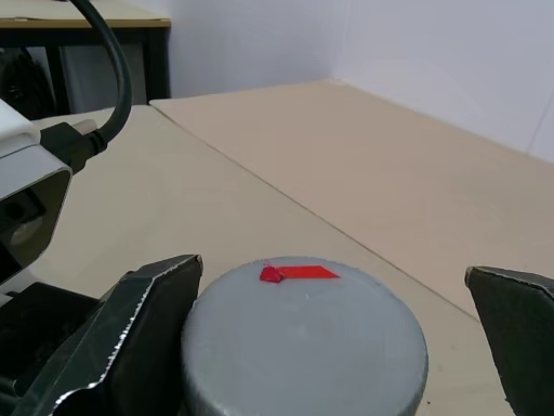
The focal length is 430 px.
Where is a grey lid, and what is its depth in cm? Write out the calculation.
Position in the image: (302, 347)
Endpoints: (182, 342), (425, 382)
Size in pixels = sqrt((425 - 182)^2 + (382 - 342)^2) = 246 px
True size ≈ 4.3 cm
Distance from the camera = focal length * true size / size in pixels = 430 * 4.3 / 246 = 7.5 cm
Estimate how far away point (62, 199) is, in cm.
13.0
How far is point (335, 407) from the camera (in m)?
0.068
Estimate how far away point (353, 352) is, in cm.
7.4
